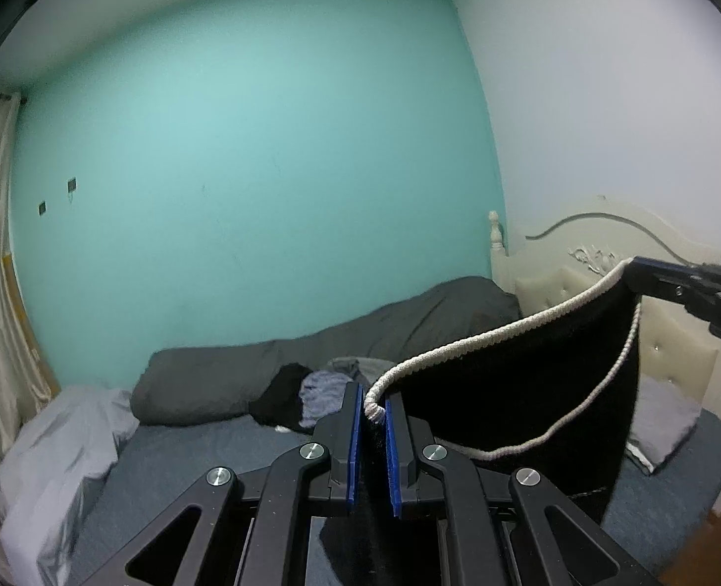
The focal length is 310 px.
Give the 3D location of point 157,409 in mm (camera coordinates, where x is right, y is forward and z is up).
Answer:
(-836, 977, -459)

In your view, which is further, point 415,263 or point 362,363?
point 415,263

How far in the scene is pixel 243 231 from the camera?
1284mm

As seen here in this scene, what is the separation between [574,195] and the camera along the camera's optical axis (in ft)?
3.33

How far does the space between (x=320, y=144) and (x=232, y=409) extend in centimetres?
119.9

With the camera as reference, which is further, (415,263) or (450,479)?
(415,263)

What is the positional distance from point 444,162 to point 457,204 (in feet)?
0.76

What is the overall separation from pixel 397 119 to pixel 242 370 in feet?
4.47

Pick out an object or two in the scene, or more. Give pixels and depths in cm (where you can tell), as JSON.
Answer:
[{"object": "dark grey rolled duvet", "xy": [213, 381], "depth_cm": 109.2}, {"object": "pale sheet", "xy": [59, 457]}, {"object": "black garment", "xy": [529, 389]}, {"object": "blue-sheeted bed", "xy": [212, 448], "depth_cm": 90.3}]

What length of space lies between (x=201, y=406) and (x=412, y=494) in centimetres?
121.5

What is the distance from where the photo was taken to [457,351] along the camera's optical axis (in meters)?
0.12

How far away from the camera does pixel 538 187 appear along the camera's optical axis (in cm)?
122.4

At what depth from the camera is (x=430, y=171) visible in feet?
4.67

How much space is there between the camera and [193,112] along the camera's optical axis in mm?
1106

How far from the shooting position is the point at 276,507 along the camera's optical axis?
0.05 meters

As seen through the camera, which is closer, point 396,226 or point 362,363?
point 362,363

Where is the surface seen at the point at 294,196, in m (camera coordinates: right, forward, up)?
(-0.299, 1.310, 0.435)

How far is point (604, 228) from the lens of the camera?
830mm
